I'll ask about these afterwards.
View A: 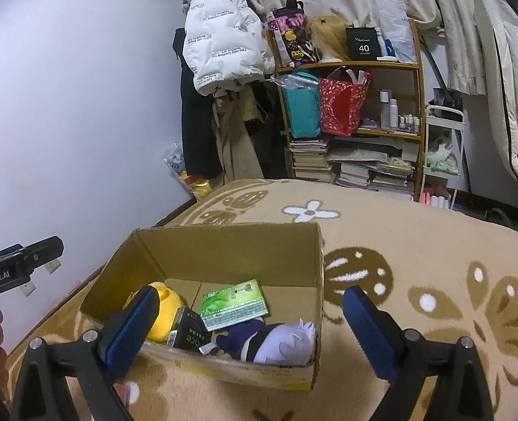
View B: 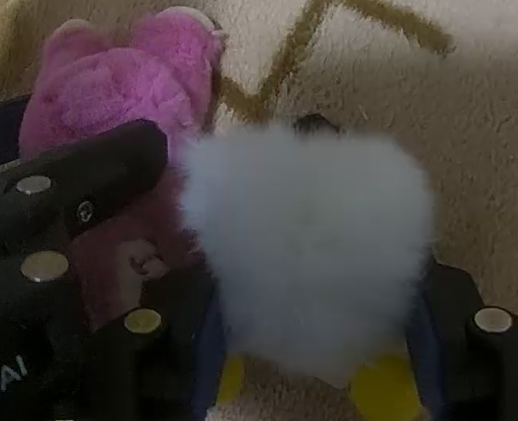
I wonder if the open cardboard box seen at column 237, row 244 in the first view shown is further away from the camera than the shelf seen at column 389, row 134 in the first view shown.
No.
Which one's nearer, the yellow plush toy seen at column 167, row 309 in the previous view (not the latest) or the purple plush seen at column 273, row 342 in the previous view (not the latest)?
The purple plush.
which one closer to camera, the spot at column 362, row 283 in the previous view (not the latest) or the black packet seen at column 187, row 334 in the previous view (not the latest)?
The black packet seen at column 187, row 334 in the previous view (not the latest).
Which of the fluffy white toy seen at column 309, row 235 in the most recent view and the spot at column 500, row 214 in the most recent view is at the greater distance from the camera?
The spot at column 500, row 214 in the most recent view.
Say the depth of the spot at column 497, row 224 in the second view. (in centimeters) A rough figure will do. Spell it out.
Twelve centimetres.
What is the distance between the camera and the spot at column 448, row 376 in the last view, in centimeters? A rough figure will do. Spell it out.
Seven centimetres.
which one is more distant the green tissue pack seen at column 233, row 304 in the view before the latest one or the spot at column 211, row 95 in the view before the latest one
The spot at column 211, row 95 in the view before the latest one.
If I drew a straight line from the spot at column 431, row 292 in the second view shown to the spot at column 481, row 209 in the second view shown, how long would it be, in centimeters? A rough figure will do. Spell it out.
Five centimetres.
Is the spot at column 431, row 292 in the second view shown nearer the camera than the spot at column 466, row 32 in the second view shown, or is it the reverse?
The spot at column 431, row 292 in the second view shown.
